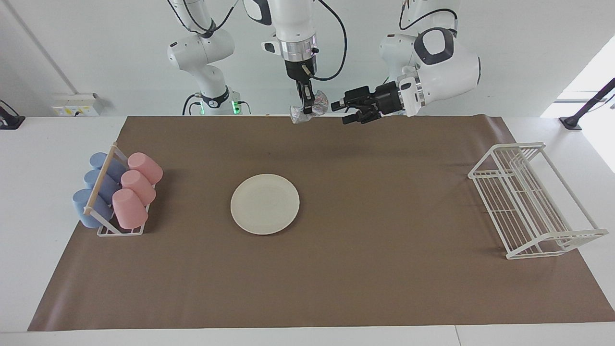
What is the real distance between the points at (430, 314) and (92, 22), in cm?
197.1
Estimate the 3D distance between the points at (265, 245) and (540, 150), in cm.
94.6
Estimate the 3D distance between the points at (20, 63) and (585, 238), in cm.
266.3
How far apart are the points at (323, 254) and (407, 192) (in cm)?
37.7
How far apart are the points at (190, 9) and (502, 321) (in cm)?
132.4
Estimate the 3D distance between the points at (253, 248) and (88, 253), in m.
0.493
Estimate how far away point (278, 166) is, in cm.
109.4
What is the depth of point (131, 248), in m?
0.900
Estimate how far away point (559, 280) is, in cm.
87.0
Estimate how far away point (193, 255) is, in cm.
89.1
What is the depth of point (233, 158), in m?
1.108
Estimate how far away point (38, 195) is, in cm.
99.6
